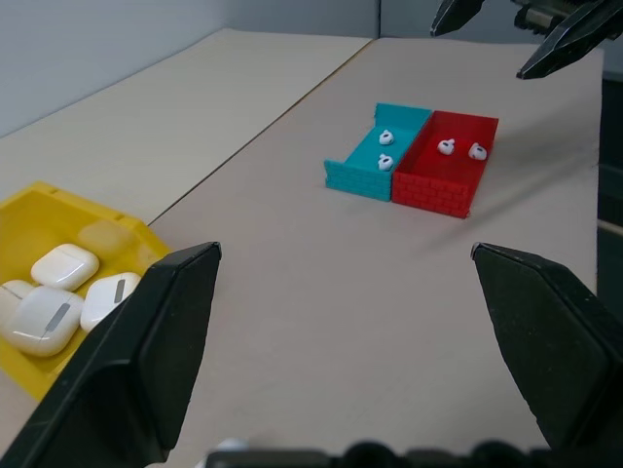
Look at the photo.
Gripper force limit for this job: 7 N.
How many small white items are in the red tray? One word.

Two

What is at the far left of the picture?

It is a yellow container holding glossy white cases.

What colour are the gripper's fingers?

The gripper's fingers are black.

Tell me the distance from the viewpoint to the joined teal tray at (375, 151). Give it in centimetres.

42.1 cm

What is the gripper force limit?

The gripper force limit is 7 N.

